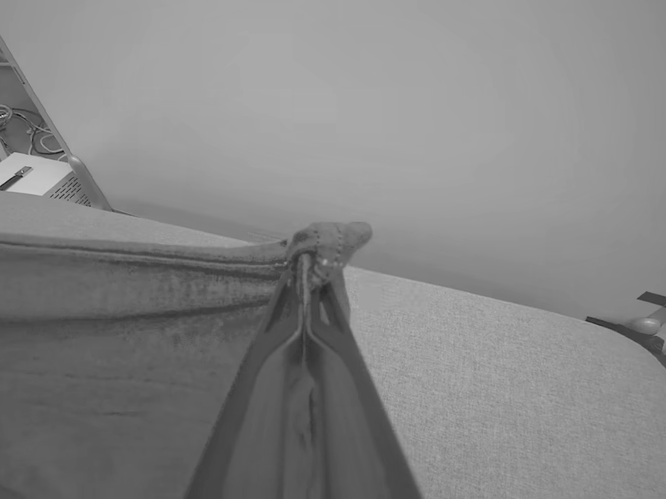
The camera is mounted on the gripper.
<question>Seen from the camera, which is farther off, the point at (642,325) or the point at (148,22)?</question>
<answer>the point at (642,325)</answer>
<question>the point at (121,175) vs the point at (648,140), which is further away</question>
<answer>the point at (121,175)</answer>
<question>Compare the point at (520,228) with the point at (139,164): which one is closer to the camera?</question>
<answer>the point at (520,228)</answer>
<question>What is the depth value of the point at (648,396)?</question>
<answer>around 14 inches</answer>
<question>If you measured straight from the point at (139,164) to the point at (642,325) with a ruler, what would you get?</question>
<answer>around 37 inches</answer>
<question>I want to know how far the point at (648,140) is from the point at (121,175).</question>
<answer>around 34 inches</answer>
